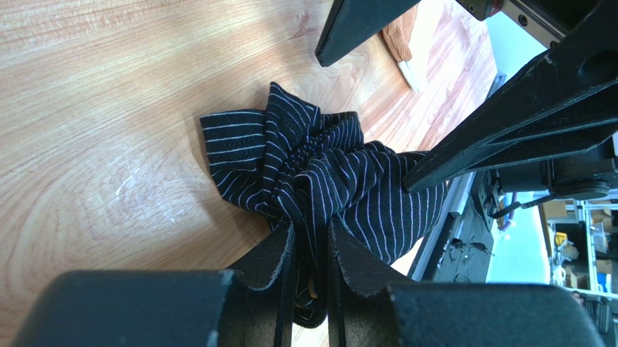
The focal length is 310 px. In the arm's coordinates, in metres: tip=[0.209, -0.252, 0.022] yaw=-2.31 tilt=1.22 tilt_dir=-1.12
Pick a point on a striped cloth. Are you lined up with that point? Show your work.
Striped cloth: pixel (299, 171)
Where the gripper would land if lowered vertically: (285, 217)
Gap right in the image ≈ -0.015 m (measured parallel to the ground, though from here the point appears right of the landing spot)
Gap up in the image ≈ 0.018 m
Image right, in the arm's axes = (cos(yaw), sin(yaw)) = (cos(-2.31), sin(-2.31)) = (-0.674, -0.739)
Image up, in the arm's axes = (-sin(yaw), cos(yaw)) = (0.739, -0.674)
Move = gap right · image right + gap up · image up = -0.015 · (-0.674, -0.739) + 0.018 · (0.739, -0.674) = (0.023, -0.001) m
Goal = tip + move = (0.209, -0.252) + (0.023, -0.001) = (0.232, -0.253) m
Length of the move = √(0.023² + (-0.001)²) = 0.023 m
Lined up (within 0.02 m)? 0.023 ≥ 0.02, so no
